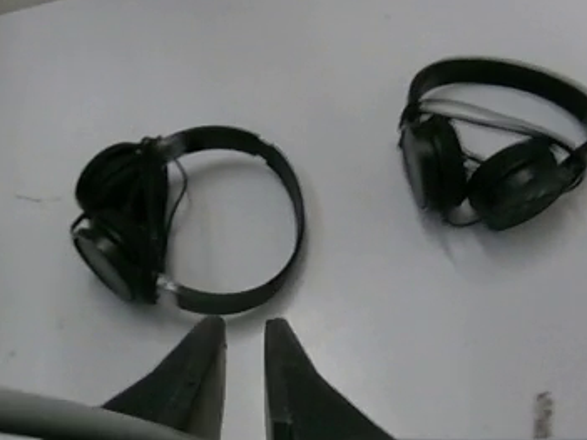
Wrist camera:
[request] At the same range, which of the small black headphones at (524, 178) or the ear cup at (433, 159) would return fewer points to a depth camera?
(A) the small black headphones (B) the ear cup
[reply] B
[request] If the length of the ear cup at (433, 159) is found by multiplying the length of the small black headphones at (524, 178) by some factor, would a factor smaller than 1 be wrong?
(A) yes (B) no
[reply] B
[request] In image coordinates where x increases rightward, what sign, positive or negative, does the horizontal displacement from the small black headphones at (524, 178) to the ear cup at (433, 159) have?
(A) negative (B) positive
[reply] A
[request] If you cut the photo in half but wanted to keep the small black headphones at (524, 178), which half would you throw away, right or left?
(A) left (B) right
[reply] A
